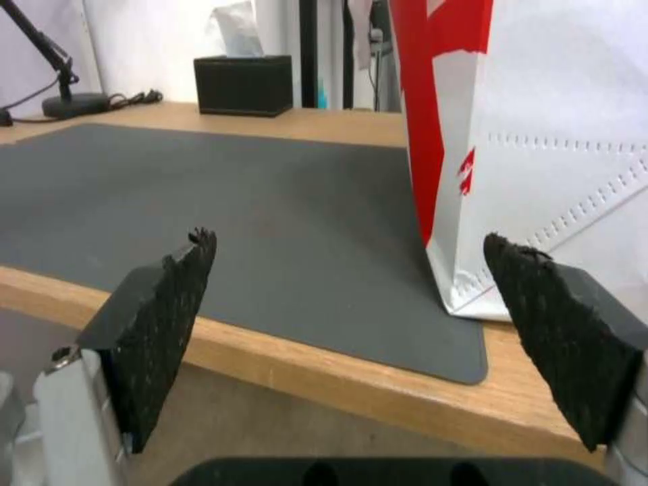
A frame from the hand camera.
**Question:** depth of the black tissue box at x=243, y=84
**Answer:** The depth is 0.752m.

**Question:** depth of the spot at pixel x=597, y=421
**Answer:** The depth is 0.078m.

**Question:** depth of the spot at pixel x=158, y=329
**Answer:** The depth is 0.089m.

**Question:** depth of the spot at pixel x=612, y=196
**Answer:** The depth is 0.185m.

**Question:** depth of the spot at pixel x=192, y=105
**Answer:** The depth is 0.901m.

